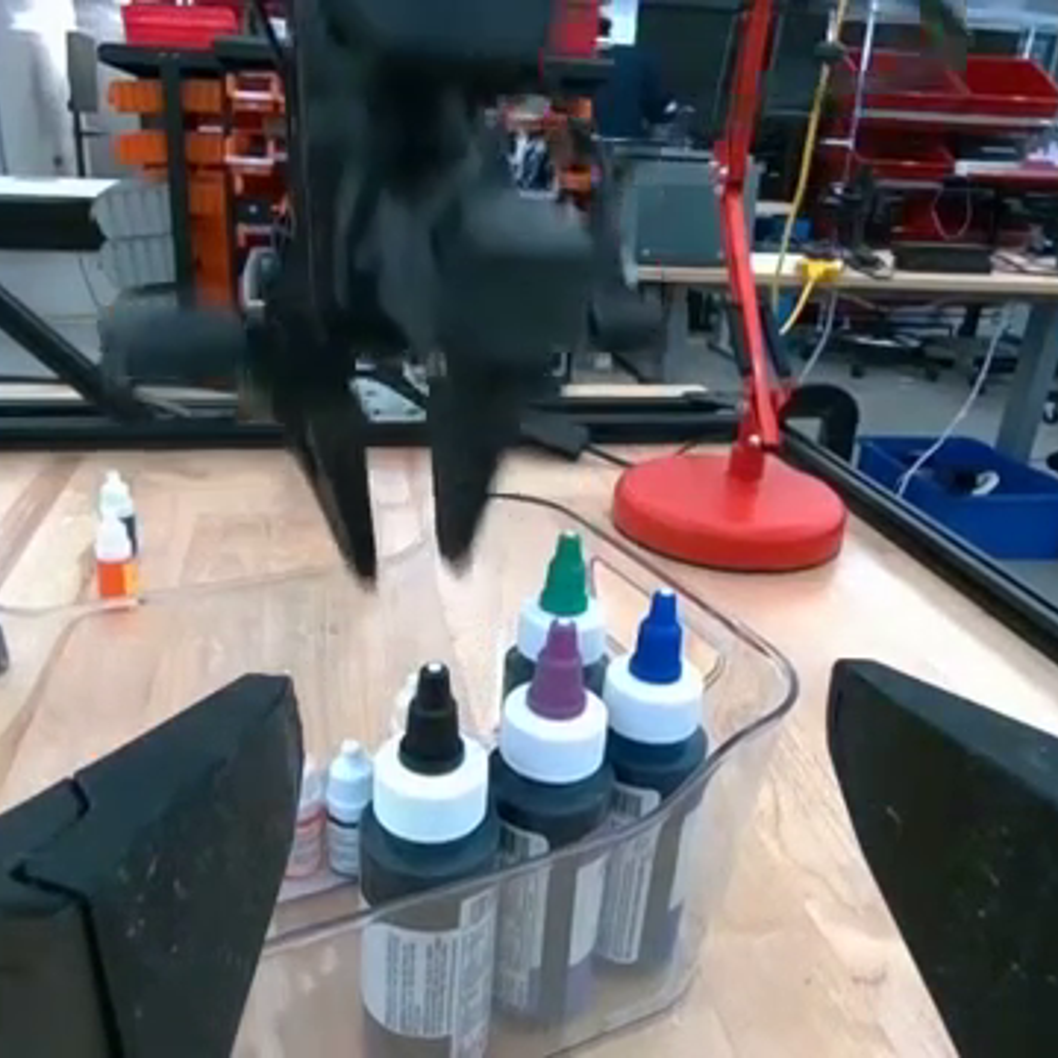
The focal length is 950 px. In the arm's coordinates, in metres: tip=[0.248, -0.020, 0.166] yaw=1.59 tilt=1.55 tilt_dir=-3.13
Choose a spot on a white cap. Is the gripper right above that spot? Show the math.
White cap: at (430, 806)
Spot straight below the gripper: below the picture
Offset right in the picture ≈ -0.019 m
Offset up in the picture ≈ 0.087 m
Picture right, in the arm's axes = (cos(yaw), sin(yaw)) = (cos(1.59), sin(1.59)) = (-0.019, 1.000)
Picture up, in the arm's axes = (-sin(yaw), cos(yaw)) = (-1.000, -0.019)
Move = offset right · picture right + offset up · picture up = -0.019 · (-0.019, 1.000) + 0.087 · (-1.000, -0.019) = (-0.087, -0.021) m
Goal = tip + move = (0.248, -0.020) + (-0.087, -0.021) = (0.161, -0.041) m
Length of the move = √((-0.087)² + (-0.021)²) = 0.089 m
Lined up (within 0.02 m)? 0.089 ≥ 0.02, so no
